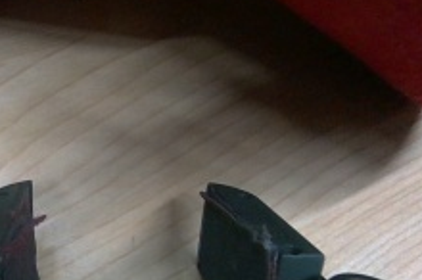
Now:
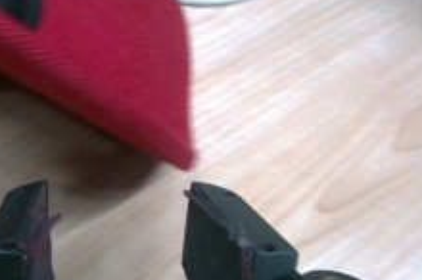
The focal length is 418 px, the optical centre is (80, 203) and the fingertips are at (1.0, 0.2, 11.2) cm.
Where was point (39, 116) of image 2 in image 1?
[238, 70]
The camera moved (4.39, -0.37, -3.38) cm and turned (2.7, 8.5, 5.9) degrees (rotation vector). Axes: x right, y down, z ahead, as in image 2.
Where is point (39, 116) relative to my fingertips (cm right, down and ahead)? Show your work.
Same point in image 1: (238, 70)
Lens distortion: small
Without the rotation = (238, 70) rotated by (-2.7, -8.5, -5.9) degrees = (156, 85)
Shift in x = 156 - 39 = 117 px
Pixels from centre = 156 - 80 = 76 px
Depth = (focal length · move right - pixels from centre · move ahead) / shift = (418 · 4.39 - 76 · (-3.38)) / 117 = (1835.02 - (-256.88)) / 117 = 2091.9 / 117 = 17.9 cm
Right of the camera = (x - centre x) · depth / focal length = (39 - 80) · 17.9 / 418 = -1.8 cm
Down from the camera = (y - centre y) · depth / focal length = (116 - 203) · 17.9 / 418 = -3.7 cm
From the fingertips = (right, down, depth) - fingertips = (-1.8, -3.7, 17.9) - (1.0, 0.2, 11.2) = (-2.8, -3.9, 6.7) cm
Would closing now pinch that exact spot? no
